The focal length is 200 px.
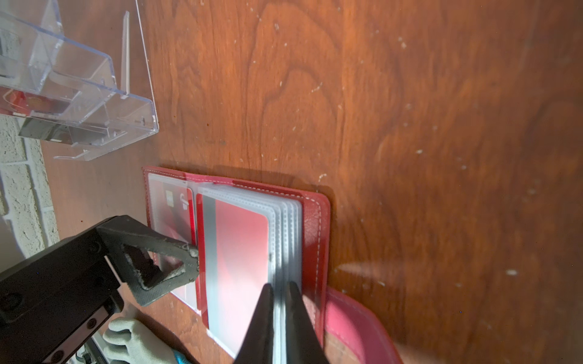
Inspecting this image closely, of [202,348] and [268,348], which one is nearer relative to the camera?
[268,348]

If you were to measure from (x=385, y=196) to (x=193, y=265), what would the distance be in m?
0.118

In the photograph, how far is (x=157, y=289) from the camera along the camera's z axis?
0.470 ft

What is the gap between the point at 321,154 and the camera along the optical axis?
0.089 metres

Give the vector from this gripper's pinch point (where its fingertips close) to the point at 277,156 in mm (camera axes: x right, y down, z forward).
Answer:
(0, -60, 8)

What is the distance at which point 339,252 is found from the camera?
0.091 m

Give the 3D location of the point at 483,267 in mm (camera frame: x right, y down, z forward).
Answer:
(65, 27, 64)

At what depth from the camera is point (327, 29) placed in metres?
0.080

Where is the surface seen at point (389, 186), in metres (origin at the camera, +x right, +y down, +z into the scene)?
(0.041, 0.003, 0.076)

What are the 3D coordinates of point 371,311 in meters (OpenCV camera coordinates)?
(0.039, 0.053, 0.086)

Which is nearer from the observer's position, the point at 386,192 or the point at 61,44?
the point at 386,192

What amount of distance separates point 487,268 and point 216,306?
0.435ft

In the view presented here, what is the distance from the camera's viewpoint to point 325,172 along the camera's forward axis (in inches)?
3.50

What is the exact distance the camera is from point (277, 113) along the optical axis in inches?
3.88

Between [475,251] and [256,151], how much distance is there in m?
0.093

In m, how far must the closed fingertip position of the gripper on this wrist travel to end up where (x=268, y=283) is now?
0.009

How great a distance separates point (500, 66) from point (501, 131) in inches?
0.65

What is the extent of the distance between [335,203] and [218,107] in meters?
0.084

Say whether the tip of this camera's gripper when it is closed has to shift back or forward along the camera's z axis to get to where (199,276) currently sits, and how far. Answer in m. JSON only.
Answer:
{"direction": "forward", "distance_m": 0.038}

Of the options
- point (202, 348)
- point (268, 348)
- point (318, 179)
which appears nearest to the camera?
point (268, 348)

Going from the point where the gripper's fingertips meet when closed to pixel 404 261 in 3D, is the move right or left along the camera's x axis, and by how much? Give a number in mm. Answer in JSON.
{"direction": "right", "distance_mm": 48}

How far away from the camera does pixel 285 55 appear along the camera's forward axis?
92 millimetres

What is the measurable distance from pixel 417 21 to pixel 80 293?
0.726 ft

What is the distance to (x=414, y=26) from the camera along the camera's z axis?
6.5cm

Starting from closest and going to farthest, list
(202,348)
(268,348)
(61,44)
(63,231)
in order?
1. (268,348)
2. (61,44)
3. (202,348)
4. (63,231)

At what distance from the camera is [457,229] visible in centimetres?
6.7
